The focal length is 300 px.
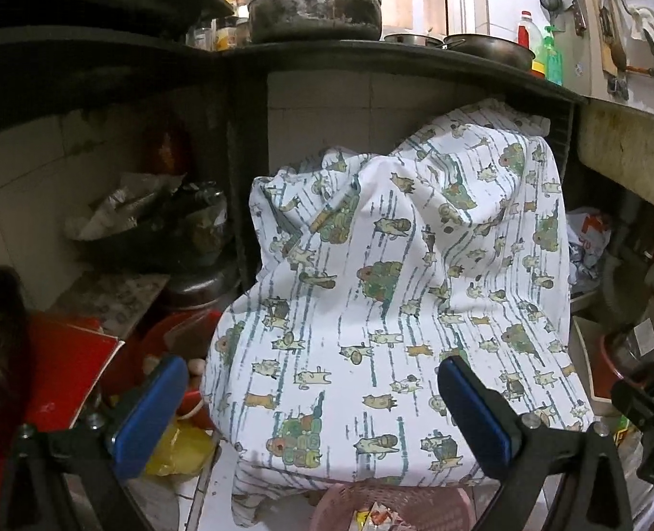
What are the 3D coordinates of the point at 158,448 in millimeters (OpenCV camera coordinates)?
(-271, 299, 356)

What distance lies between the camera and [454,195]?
1.476ft

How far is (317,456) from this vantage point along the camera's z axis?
0.931ft

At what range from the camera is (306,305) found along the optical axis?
45.2 centimetres

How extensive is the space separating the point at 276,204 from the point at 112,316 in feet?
1.30

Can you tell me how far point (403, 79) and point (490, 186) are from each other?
46.2cm

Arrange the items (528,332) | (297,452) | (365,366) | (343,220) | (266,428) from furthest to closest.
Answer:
(528,332) → (365,366) → (343,220) → (266,428) → (297,452)

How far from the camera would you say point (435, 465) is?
27.1 centimetres

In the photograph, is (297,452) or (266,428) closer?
(297,452)

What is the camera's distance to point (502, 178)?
434 mm

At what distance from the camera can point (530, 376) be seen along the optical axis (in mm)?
367

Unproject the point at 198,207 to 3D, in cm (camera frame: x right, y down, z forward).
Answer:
(-23.8, -10.8, 50.7)

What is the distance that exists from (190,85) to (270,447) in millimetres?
804

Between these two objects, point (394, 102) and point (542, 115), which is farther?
point (394, 102)

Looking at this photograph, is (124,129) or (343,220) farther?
(124,129)

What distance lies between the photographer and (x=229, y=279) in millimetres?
670

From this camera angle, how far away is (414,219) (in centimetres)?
40.2

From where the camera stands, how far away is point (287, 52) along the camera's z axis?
0.41 m

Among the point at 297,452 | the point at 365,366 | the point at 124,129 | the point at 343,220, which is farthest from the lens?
the point at 124,129

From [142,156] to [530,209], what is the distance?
99.7cm

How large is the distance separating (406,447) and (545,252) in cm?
48.7

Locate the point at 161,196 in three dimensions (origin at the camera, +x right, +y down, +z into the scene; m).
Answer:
(-0.339, -0.144, 0.531)

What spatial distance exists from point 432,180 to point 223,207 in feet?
1.27
